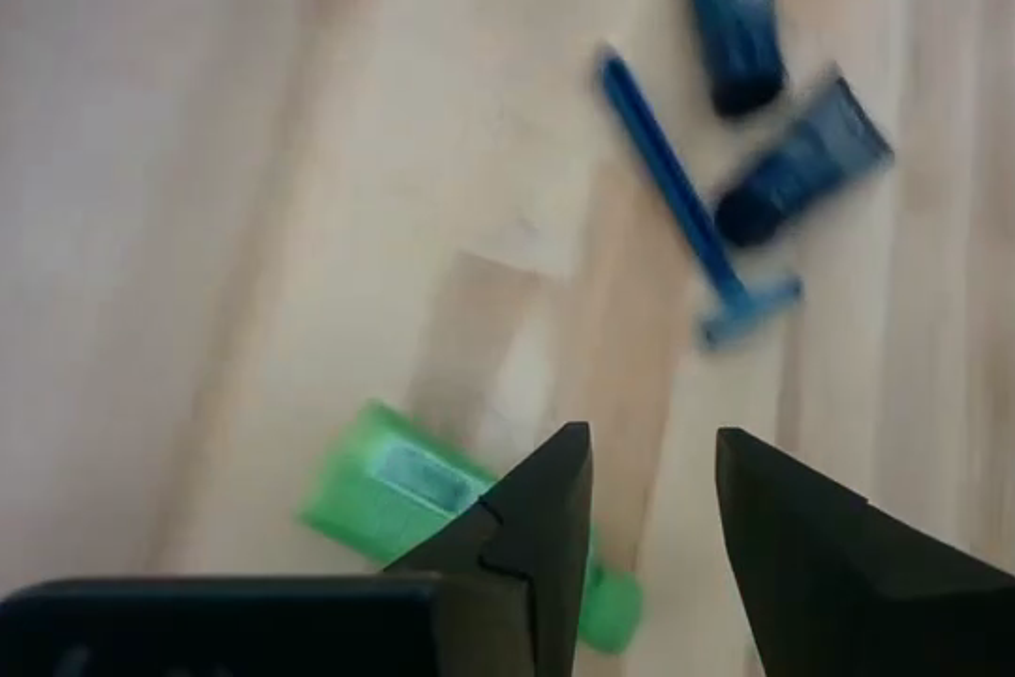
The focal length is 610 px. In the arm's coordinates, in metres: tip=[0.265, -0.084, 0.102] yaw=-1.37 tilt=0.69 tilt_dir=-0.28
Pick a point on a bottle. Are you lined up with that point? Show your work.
Bottle: at (391, 486)
Spot straight below the gripper: (529, 473)
Error right in the picture ≈ -0.042 m
Error up in the picture ≈ -0.006 m
Picture right, in the arm's axes = (cos(yaw), sin(yaw)) = (cos(-1.37), sin(-1.37)) = (0.199, -0.980)
Picture up, in the arm's axes = (-sin(yaw), cos(yaw)) = (0.980, 0.199)
Move = error right · picture right + error up · picture up = -0.042 · (0.199, -0.980) + (-0.006) · (0.980, 0.199) = (-0.014, 0.040) m
New position = tip + move = (0.265, -0.084) + (-0.014, 0.040) = (0.251, -0.044) m
Distance to move = √((-0.014)² + 0.040²) = 0.042 m
Lined up (within 0.02 m)? 0.042 ≥ 0.02, so no
